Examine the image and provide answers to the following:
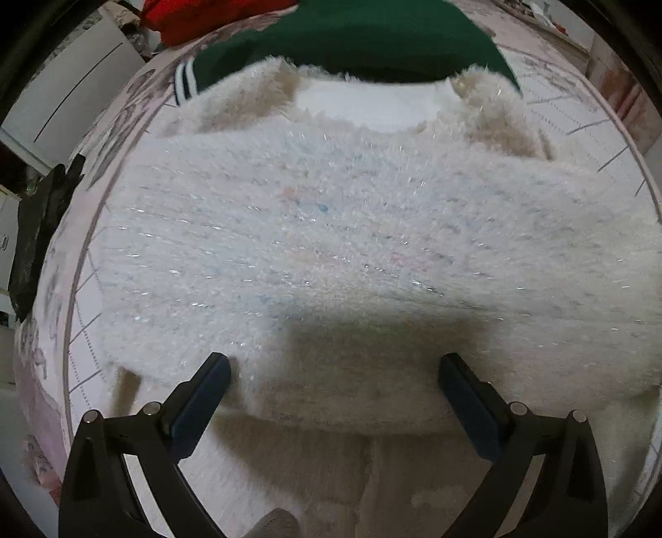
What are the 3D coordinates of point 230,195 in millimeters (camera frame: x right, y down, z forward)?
(-61, -50, 140)

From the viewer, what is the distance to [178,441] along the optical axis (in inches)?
2.36

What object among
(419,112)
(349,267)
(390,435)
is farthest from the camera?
(419,112)

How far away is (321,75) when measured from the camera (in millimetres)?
170

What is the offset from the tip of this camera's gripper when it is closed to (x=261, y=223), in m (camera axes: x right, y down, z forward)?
(-0.038, -0.065, 0.002)

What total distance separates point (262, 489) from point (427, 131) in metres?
0.23

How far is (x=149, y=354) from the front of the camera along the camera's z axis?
0.12m

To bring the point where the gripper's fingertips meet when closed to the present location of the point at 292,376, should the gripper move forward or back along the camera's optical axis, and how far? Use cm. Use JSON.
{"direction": "back", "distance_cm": 2.3}

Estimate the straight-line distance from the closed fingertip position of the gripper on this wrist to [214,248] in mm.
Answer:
83

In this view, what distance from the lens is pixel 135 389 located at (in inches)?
4.39

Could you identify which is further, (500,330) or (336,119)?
(336,119)

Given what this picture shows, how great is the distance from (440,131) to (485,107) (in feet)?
0.16

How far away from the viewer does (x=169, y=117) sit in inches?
9.79

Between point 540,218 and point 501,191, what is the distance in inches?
1.18

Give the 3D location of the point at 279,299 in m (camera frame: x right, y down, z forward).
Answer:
(-0.024, 0.010, 0.119)

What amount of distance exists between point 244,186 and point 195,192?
0.120ft

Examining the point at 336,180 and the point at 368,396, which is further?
the point at 336,180

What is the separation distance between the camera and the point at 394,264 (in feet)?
0.38

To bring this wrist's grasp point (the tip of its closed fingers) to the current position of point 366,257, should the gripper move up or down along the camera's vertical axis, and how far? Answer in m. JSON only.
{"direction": "up", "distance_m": 0.045}

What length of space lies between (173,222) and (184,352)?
83 millimetres

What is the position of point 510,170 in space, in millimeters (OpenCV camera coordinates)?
(112, -68, 121)

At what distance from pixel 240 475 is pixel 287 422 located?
4.3 cm

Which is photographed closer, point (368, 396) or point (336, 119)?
point (368, 396)

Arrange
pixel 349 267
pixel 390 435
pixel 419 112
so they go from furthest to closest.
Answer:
1. pixel 419 112
2. pixel 349 267
3. pixel 390 435

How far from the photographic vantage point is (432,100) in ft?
0.49

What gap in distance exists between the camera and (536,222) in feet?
0.36

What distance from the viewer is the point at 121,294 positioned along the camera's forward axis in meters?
0.13
